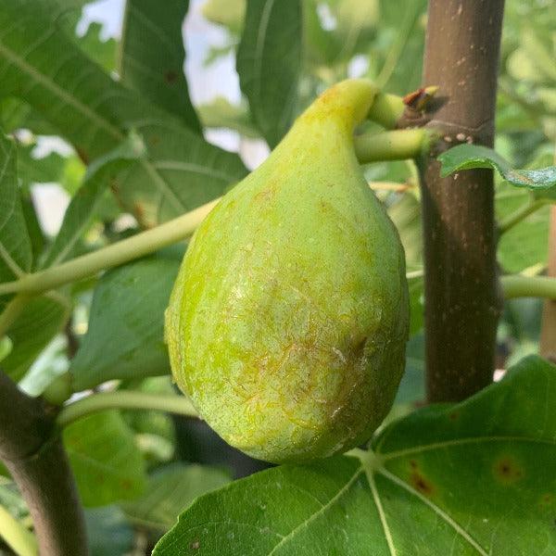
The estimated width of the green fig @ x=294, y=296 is 1.7 inches.
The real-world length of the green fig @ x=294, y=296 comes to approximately 2.8 inches.
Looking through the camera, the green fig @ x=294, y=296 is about 8.7 inches away.
